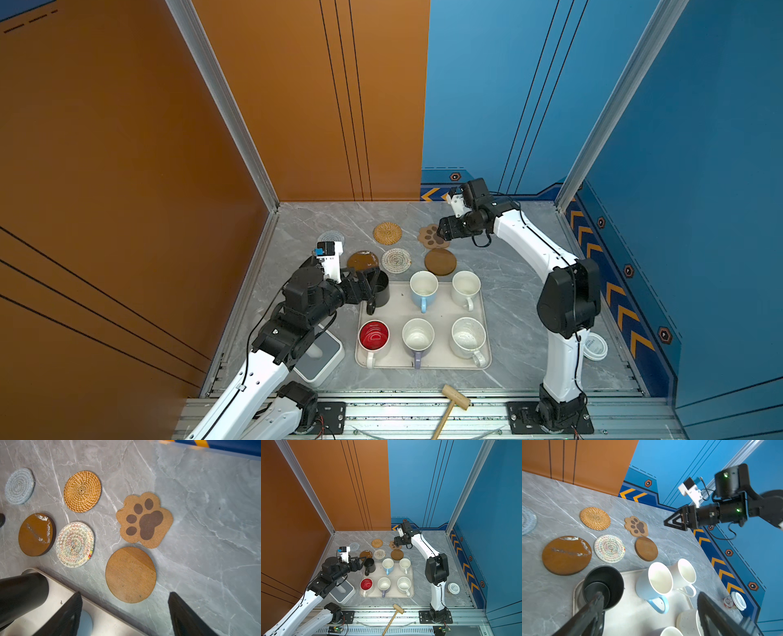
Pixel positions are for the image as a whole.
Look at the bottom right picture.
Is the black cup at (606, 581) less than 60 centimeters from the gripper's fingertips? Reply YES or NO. YES
